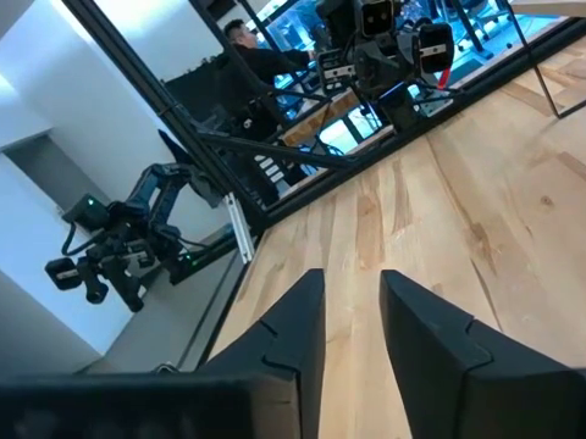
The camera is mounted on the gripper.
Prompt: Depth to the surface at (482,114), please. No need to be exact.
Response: About 61 cm

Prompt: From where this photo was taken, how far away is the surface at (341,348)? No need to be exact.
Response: About 38 cm

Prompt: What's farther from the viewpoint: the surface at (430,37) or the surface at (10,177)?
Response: The surface at (10,177)

